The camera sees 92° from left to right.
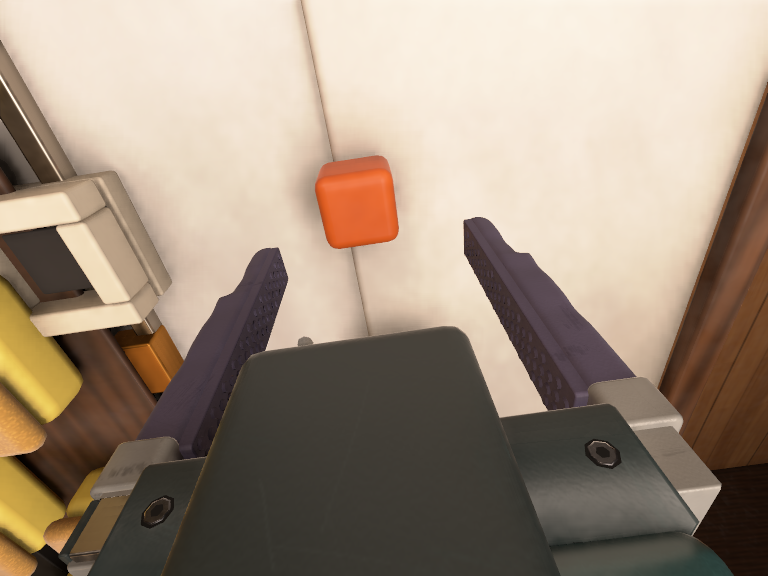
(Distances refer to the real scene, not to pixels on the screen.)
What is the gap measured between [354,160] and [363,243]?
0.191 ft

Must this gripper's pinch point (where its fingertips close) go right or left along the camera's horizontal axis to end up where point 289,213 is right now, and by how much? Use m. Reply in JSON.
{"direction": "left", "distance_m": 0.072}

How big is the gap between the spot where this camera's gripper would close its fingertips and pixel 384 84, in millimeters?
140

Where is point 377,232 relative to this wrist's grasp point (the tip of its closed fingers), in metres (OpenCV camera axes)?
(0.001, -0.019, 0.078)

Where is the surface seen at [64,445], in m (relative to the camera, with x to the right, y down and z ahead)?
(-0.323, 0.159, 0.377)

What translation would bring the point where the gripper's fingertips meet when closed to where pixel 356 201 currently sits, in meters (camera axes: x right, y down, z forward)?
(-0.012, -0.037, 0.066)

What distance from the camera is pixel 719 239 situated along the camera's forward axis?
311mm

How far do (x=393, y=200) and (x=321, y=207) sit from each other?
4.6cm

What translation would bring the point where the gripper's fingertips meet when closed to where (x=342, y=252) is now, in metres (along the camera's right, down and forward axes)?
(-0.031, -0.014, 0.156)

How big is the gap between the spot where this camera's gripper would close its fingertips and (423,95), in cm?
14.2

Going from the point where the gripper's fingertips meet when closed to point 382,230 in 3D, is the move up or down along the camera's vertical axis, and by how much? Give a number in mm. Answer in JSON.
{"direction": "up", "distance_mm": 21}

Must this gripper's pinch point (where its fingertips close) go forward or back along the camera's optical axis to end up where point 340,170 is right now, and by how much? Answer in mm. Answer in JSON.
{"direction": "forward", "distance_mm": 70}

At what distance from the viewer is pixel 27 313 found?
0.272 m

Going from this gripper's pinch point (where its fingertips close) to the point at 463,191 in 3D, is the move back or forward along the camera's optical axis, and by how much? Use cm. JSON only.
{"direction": "forward", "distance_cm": 11.8}

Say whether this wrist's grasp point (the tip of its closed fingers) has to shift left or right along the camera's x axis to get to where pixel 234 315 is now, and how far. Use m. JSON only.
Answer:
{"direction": "left", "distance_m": 0.043}

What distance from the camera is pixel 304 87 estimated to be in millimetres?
256

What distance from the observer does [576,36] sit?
237 mm

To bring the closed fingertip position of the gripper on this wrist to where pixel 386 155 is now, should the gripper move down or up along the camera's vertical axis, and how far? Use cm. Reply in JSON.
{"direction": "up", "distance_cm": 7.8}

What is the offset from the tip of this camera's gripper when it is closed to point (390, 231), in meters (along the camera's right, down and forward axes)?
(0.009, -0.020, 0.079)

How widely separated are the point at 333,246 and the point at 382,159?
0.067 m
